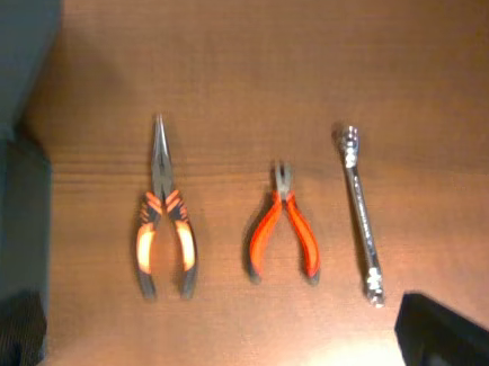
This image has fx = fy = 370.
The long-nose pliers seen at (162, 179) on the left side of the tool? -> yes
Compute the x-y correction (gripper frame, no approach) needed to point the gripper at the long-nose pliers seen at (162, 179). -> Left 5 centimeters and down 7 centimeters.
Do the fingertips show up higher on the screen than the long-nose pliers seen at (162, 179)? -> No.
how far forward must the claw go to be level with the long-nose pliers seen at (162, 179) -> Roughly 24 centimeters.
